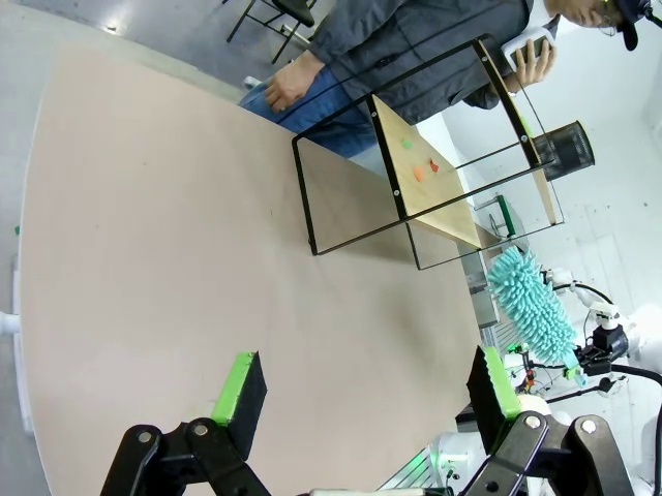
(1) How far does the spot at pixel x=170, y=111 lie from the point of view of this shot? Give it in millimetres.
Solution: roughly 415 millimeters
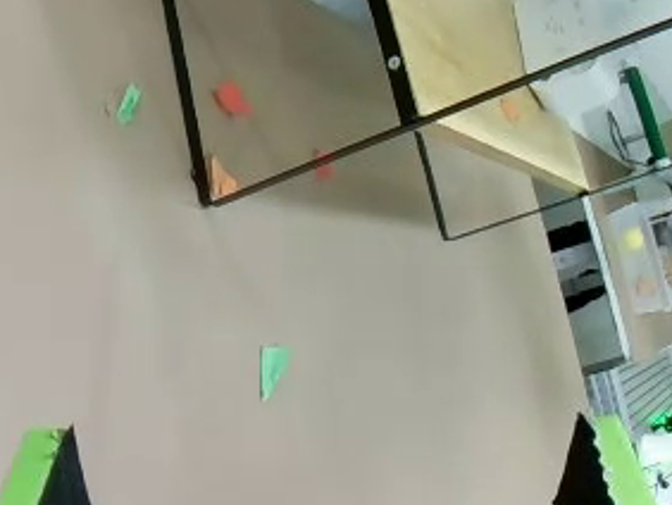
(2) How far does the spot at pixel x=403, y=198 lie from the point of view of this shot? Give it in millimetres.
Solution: roughly 835 millimeters
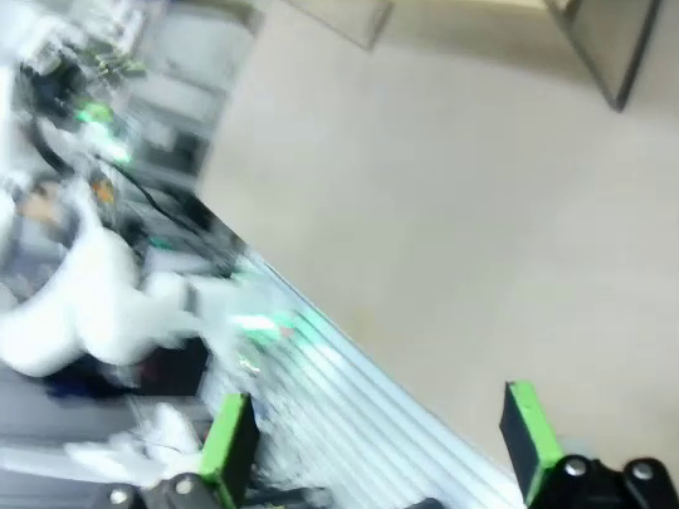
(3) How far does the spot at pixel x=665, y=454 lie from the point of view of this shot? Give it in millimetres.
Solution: roughly 286 millimeters
